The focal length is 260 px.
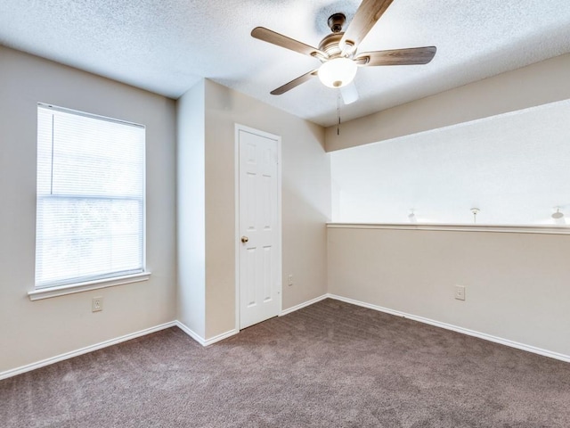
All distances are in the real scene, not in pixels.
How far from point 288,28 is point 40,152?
6.90ft

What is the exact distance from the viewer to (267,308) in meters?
2.88

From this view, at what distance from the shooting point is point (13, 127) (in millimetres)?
1911

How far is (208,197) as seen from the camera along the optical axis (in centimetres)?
237

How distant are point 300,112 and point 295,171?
72 centimetres

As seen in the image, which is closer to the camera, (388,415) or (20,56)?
(388,415)

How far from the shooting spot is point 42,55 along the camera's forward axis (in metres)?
2.00

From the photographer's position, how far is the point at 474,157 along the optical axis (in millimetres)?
3289

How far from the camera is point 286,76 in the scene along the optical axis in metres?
2.32

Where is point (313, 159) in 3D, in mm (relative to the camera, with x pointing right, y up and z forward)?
(396, 749, 3529)

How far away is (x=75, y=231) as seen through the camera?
7.17 ft

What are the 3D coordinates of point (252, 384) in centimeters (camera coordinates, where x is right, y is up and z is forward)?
(-22, -118, 179)

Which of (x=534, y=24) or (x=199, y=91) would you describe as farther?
(x=199, y=91)

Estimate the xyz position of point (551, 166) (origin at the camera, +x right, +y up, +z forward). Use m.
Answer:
(3.11, 0.56, 3.01)

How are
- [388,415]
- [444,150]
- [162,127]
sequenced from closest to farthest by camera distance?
1. [388,415]
2. [162,127]
3. [444,150]

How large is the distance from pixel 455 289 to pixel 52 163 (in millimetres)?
3825

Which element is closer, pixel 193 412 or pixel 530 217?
pixel 193 412

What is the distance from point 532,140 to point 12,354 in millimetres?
5167

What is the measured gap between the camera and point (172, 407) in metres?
1.59

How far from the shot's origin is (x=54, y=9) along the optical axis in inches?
61.8

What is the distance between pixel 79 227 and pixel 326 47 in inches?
94.7

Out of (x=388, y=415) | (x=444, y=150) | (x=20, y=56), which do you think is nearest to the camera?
(x=388, y=415)

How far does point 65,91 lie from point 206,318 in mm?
2260
